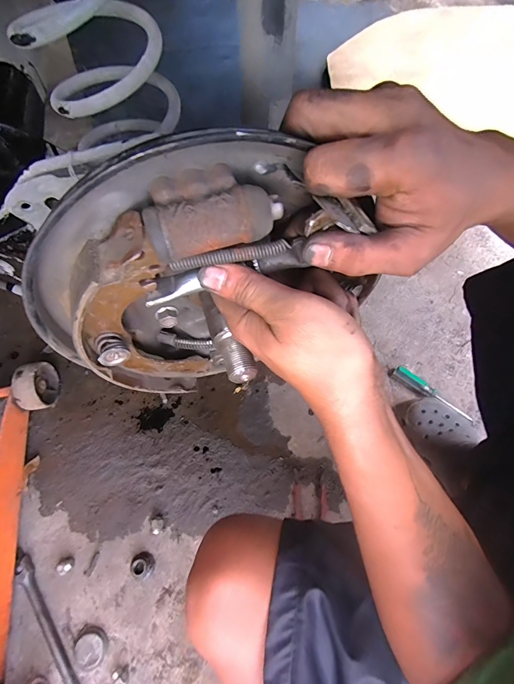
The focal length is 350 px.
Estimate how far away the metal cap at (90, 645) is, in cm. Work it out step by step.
Endpoints: (89, 624), (89, 671)
True span ≈ 7.4 cm
Span in the image = 671 - 624 = 47 px
Depth = focal length · true span / span in the image = 350 · 7.4 / 47 = 55.1 cm
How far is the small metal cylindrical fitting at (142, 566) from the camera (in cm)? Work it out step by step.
Endpoints: (143, 551), (142, 579)
True span ≈ 4.7 cm
Span in the image = √((143 - 142)² + (579 - 551)²) = 28 px
Depth = focal length · true span / span in the image = 350 · 4.7 / 28 = 58.8 cm
